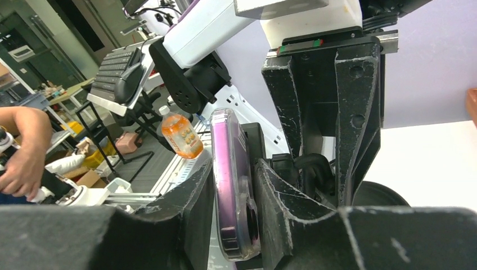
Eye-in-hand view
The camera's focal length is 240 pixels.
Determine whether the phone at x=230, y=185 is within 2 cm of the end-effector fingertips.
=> nope
